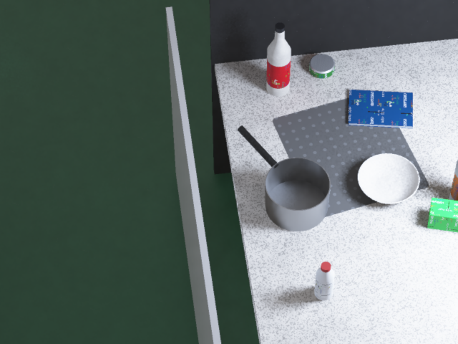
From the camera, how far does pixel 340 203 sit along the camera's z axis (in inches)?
177.77

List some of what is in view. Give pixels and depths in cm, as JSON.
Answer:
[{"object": "bowl", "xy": [388, 178], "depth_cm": 456.4}, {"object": "pot", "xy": [293, 190], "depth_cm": 454.1}]

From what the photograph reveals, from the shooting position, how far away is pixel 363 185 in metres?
4.524

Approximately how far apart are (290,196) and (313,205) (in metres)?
0.079

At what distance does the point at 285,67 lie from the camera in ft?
15.288

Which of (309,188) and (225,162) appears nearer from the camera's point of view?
(309,188)

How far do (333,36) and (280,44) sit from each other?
0.967ft

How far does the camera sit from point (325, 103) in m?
4.751

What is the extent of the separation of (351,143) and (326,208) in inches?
11.65

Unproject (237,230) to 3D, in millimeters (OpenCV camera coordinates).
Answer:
(32, 208, 5207)

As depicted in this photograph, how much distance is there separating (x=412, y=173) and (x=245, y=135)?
535mm

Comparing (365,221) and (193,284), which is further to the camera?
(193,284)

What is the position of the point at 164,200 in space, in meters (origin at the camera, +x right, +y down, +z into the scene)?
(-0.235, 0.103, 5.287)

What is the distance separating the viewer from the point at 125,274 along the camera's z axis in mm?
5099

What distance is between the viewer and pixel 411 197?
4.527 meters

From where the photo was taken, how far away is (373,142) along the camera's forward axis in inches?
183.27

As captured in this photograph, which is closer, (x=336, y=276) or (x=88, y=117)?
(x=336, y=276)

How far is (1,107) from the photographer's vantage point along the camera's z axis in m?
5.546
